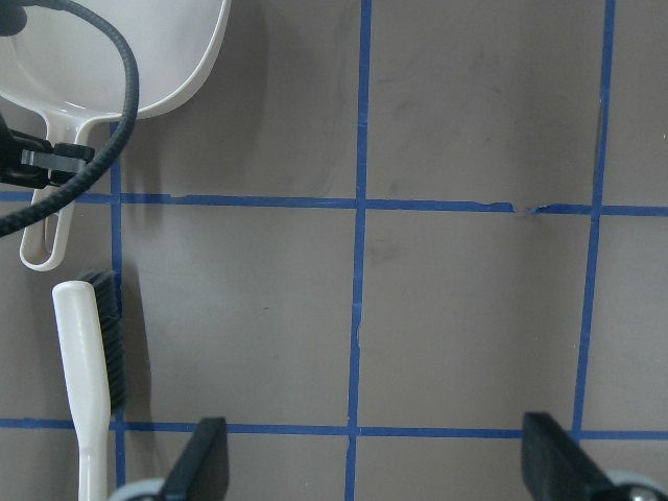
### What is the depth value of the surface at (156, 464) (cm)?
About 50.9 centimetres.

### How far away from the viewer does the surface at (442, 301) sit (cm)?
Roughly 49.3 centimetres.

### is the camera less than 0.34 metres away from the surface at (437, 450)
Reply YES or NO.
NO

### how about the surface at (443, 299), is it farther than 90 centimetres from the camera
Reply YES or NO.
NO

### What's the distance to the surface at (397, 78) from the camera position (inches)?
Roughly 18.4 inches.

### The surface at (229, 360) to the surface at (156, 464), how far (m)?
About 0.140 metres, straight-line.

